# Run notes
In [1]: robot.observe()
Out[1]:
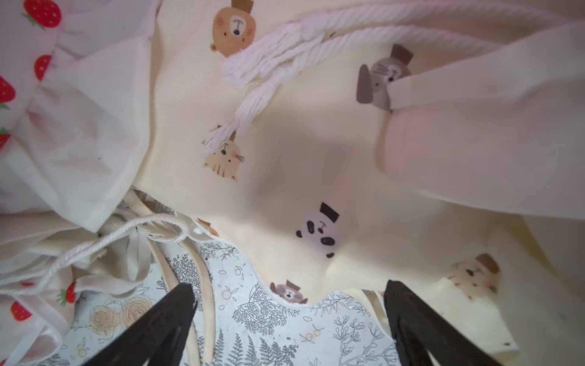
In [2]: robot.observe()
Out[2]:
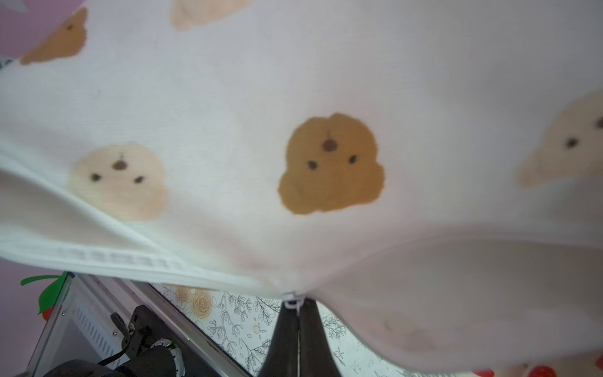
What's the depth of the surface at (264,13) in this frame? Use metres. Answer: 0.086 m.
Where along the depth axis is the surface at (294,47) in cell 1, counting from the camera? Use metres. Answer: 0.113 m.
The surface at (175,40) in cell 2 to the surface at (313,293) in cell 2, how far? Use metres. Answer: 0.114 m.
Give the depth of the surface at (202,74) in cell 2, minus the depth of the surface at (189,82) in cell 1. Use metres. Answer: -0.049 m.
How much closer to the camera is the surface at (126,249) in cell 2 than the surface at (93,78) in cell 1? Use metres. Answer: 0.064 m.
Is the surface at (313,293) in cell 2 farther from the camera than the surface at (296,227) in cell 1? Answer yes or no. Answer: No.
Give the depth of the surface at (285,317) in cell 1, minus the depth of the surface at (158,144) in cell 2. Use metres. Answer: 0.134 m.
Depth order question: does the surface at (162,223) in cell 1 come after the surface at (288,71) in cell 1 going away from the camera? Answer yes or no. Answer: Yes.
